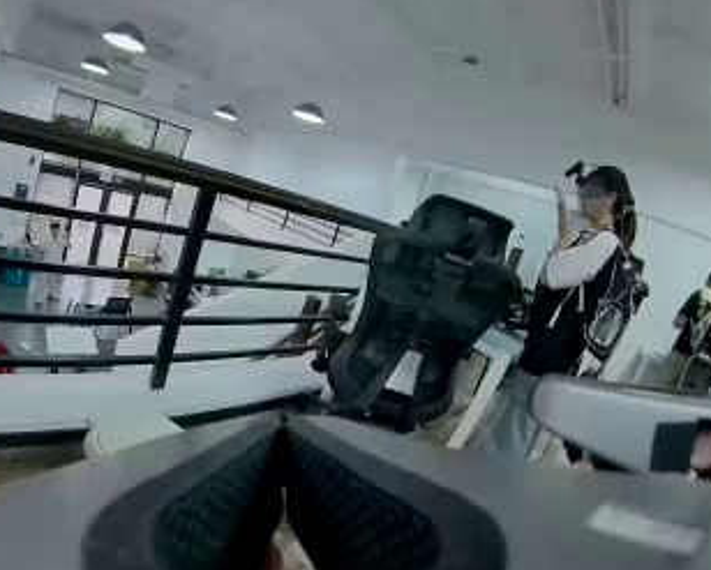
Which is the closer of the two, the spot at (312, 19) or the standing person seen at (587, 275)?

The standing person seen at (587, 275).

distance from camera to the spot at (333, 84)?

Approximately 5377 mm.

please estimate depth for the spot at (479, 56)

Approximately 4031 mm.

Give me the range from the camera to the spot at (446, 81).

Approximately 4805 mm.

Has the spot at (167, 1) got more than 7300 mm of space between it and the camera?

Nope.

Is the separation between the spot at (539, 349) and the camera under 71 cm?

Nope.

